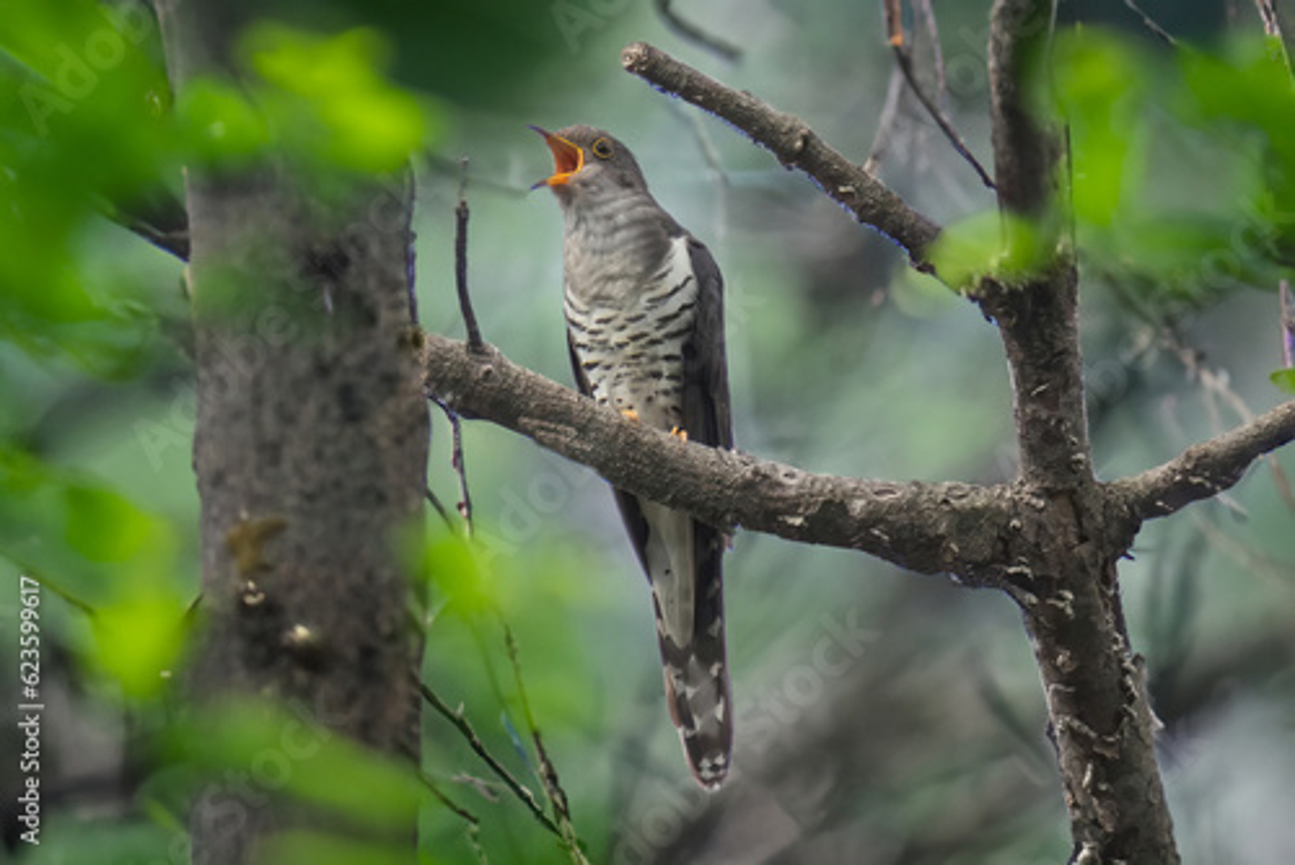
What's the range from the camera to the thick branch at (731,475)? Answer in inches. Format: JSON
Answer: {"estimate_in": 32.2}
